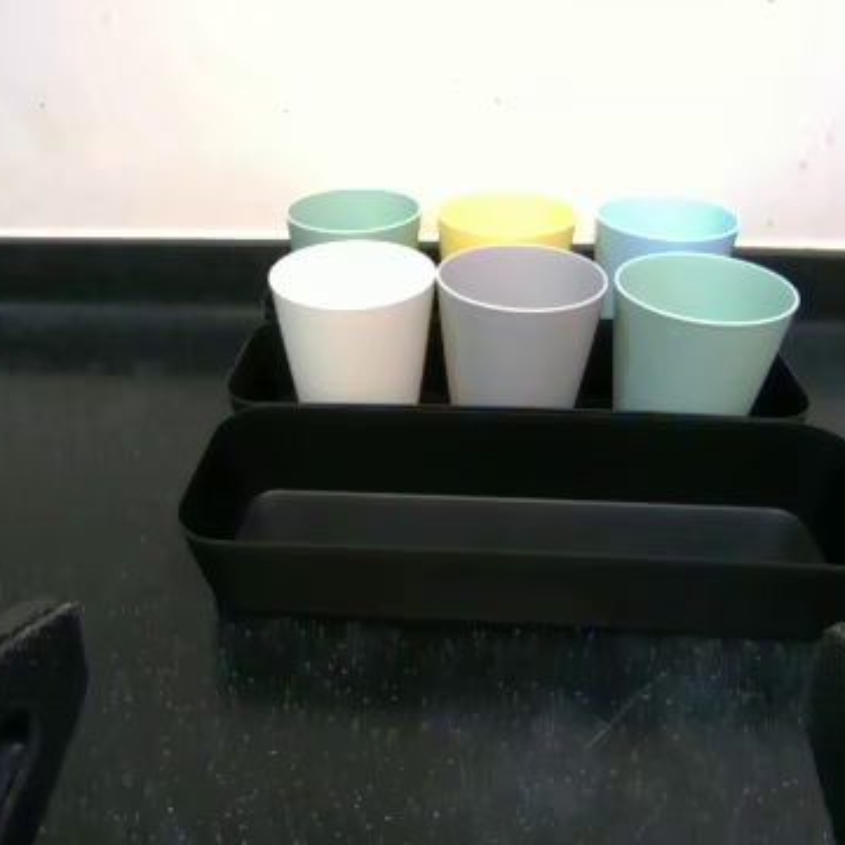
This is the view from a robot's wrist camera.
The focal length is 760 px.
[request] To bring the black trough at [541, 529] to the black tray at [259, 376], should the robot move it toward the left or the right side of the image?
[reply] Left
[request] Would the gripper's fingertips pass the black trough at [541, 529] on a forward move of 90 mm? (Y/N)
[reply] N
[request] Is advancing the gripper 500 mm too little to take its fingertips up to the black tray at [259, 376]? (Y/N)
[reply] N
